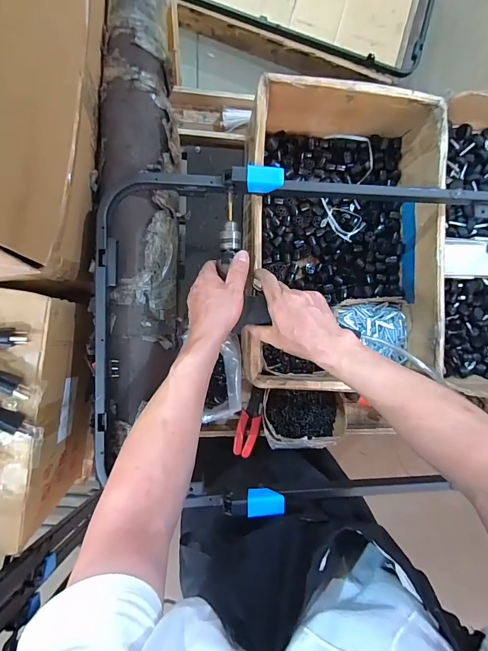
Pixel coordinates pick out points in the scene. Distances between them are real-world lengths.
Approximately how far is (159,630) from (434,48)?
1.993 m

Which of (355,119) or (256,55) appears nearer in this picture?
(355,119)

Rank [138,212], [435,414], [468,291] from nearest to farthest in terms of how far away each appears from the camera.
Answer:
1. [435,414]
2. [138,212]
3. [468,291]

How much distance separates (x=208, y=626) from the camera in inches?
11.44

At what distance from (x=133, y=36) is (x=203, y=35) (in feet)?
3.726

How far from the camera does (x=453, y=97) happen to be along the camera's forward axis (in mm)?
701

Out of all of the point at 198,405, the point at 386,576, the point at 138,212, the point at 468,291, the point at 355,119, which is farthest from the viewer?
the point at 468,291

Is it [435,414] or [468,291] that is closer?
[435,414]

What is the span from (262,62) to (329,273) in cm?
123.4

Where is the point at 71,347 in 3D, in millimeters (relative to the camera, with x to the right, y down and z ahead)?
(-269, 34, 562)

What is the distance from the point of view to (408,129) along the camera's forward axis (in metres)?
0.745

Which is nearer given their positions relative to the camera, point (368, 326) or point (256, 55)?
point (368, 326)

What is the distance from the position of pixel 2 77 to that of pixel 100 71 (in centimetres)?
31.6

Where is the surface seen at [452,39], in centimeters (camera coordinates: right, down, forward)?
(80.5, -110.1, 139.0)

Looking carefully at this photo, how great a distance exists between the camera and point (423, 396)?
0.410 metres

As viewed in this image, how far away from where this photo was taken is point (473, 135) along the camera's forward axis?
799mm

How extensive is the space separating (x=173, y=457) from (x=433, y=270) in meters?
0.545

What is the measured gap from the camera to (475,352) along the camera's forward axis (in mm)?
796

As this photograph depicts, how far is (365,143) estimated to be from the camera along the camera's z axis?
75.8 centimetres

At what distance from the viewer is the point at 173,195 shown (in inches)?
23.00

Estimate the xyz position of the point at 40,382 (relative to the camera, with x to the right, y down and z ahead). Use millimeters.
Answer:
(-266, 75, 473)

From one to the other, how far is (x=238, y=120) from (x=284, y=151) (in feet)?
0.502

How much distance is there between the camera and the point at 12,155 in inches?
13.23
